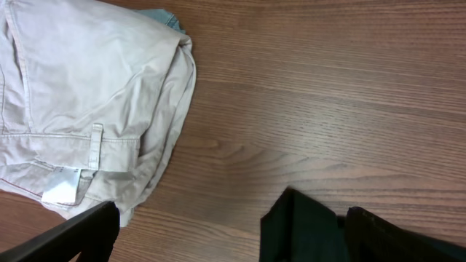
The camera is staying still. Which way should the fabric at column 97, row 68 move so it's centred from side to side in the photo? right
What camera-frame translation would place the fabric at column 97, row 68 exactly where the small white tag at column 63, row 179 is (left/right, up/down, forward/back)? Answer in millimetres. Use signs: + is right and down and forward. [-35, +134, -10]
